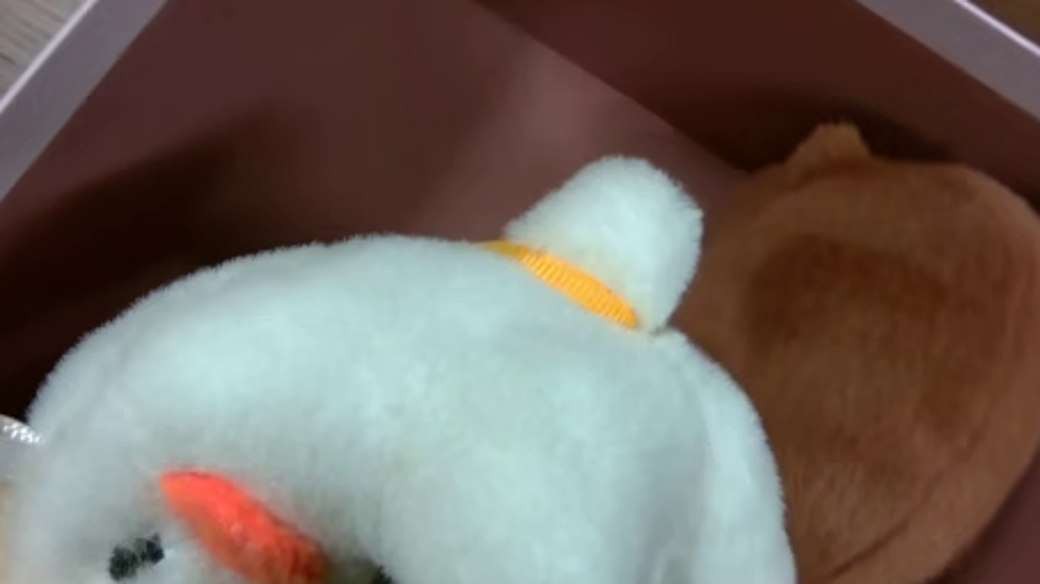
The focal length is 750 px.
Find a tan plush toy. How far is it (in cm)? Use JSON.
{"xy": [876, 308], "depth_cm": 13.4}
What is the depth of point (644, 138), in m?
0.22
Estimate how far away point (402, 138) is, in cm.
21.0
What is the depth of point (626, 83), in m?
0.21
